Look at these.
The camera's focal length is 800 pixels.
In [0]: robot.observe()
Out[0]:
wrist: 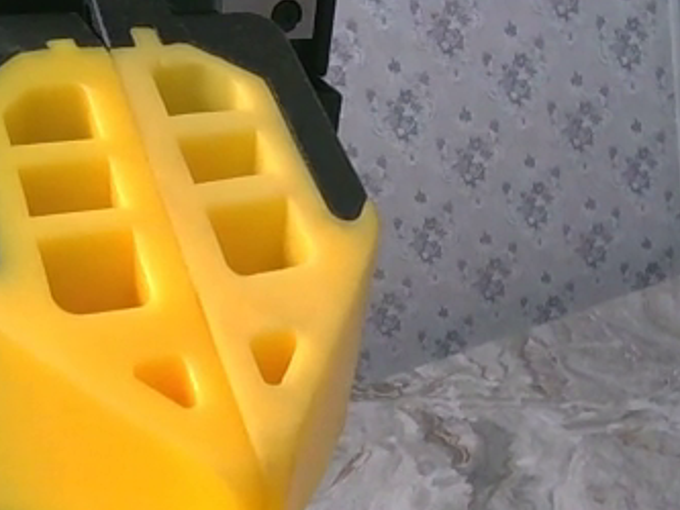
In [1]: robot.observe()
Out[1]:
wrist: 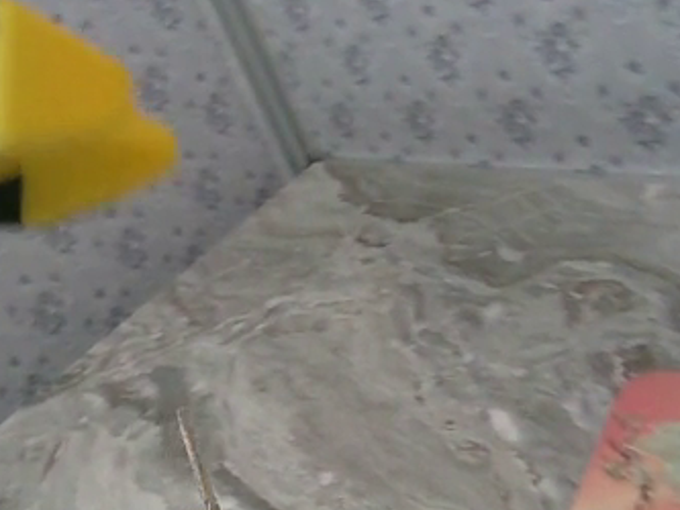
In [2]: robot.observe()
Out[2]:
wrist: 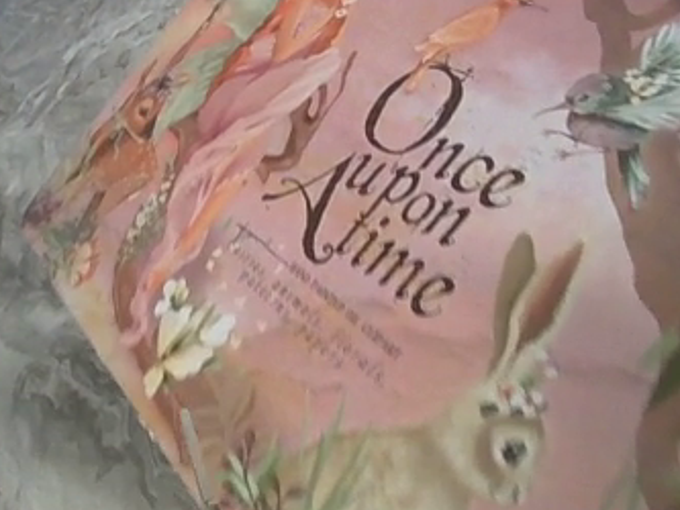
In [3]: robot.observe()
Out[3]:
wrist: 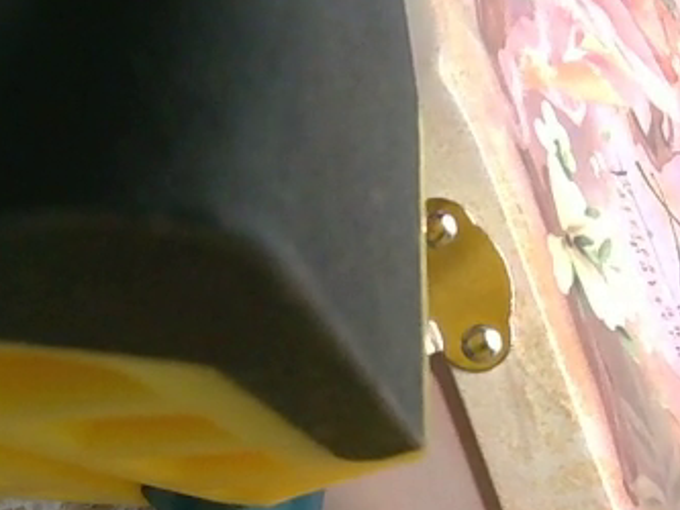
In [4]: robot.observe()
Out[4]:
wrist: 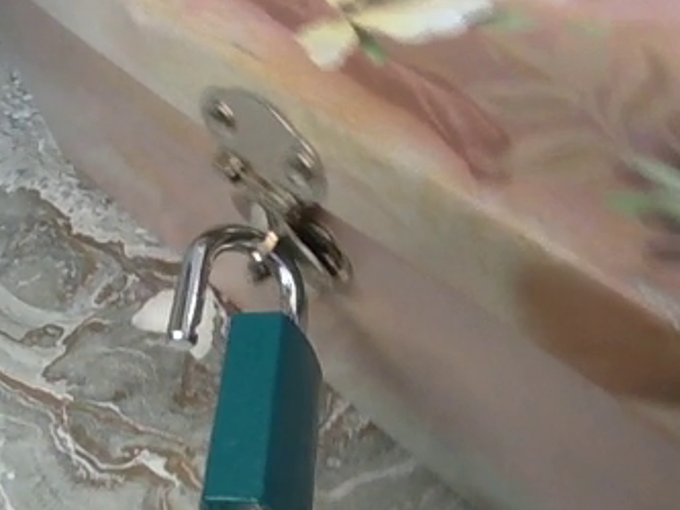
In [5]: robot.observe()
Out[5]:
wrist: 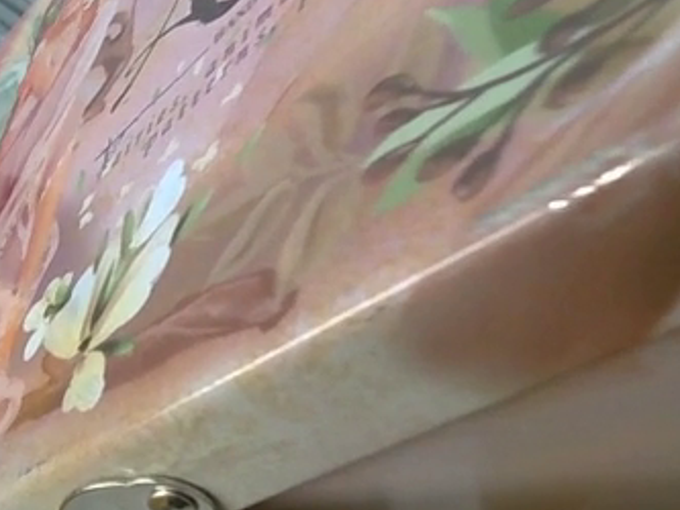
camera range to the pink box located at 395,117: 6.7 cm
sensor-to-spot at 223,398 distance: 6.5 cm
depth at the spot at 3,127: 17.9 cm
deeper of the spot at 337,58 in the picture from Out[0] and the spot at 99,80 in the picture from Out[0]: the spot at 337,58 in the picture from Out[0]
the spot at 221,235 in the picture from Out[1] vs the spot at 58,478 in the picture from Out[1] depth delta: 32.9 cm
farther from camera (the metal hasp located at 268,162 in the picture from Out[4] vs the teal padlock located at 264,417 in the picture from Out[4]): the metal hasp
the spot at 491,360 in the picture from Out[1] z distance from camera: 54.0 cm
